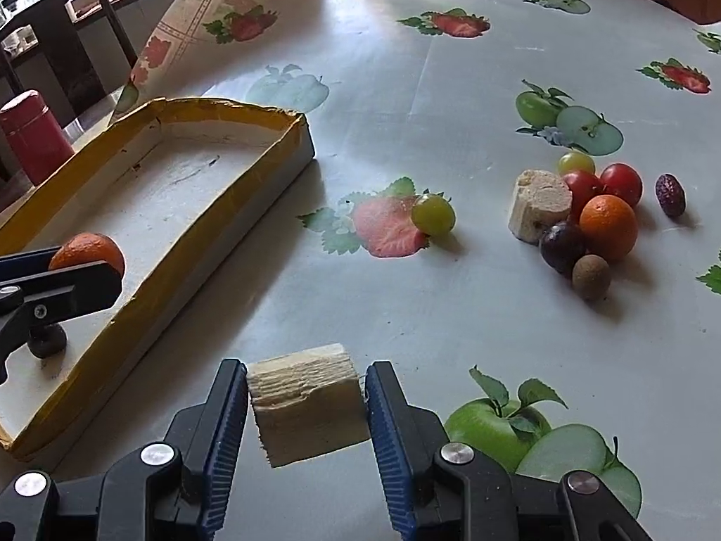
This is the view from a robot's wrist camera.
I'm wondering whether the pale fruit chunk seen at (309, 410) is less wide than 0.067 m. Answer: Yes
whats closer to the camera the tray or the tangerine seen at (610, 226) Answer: The tangerine
